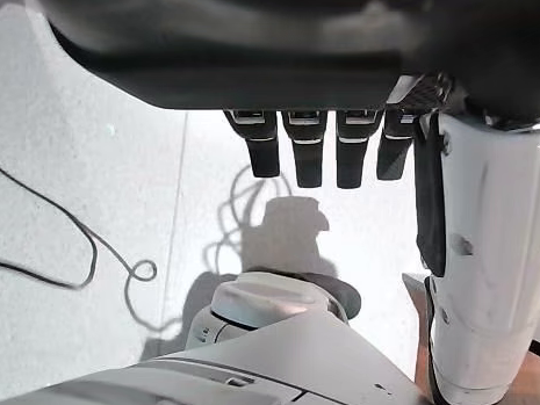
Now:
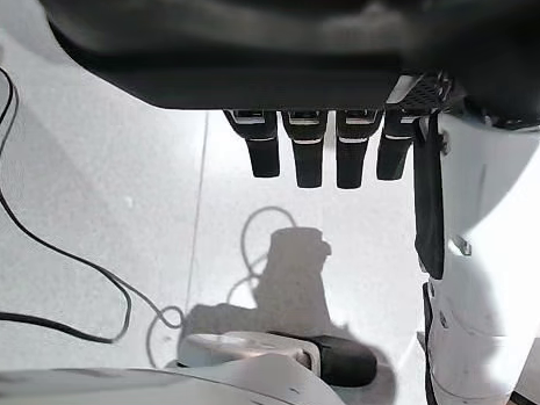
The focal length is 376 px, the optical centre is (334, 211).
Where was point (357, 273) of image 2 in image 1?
[346, 213]
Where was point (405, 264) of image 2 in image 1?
[397, 206]
